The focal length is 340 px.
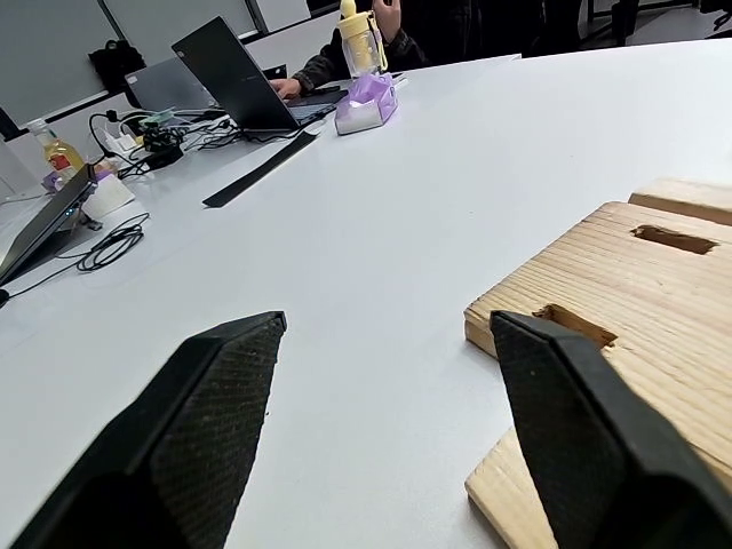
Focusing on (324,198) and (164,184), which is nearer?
(324,198)

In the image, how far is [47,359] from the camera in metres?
0.35

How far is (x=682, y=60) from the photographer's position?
45.8cm

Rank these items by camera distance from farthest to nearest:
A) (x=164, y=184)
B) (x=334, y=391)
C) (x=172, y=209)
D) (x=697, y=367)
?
1. (x=164, y=184)
2. (x=172, y=209)
3. (x=334, y=391)
4. (x=697, y=367)

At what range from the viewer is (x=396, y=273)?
0.29 metres

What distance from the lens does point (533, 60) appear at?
0.65 m

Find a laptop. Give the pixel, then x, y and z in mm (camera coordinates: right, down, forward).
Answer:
[235,80], at (-316, -483, 776)

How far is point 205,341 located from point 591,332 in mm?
177

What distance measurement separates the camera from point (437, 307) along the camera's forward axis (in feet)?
0.81

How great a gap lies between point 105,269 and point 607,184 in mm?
604

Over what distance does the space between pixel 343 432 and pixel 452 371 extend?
72 mm

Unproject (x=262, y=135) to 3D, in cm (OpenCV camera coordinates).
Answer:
(-28.0, -39.5, 85.0)

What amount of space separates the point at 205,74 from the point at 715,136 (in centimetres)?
96.8

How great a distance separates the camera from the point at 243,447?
0.248 ft

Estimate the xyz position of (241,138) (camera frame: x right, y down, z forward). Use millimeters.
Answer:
(-349, -409, 900)

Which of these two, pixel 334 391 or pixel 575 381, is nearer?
pixel 575 381

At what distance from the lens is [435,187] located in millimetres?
386

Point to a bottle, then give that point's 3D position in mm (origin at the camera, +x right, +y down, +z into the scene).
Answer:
(360, 39), at (-33, -543, 733)

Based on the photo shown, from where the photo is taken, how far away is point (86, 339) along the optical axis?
0.35m
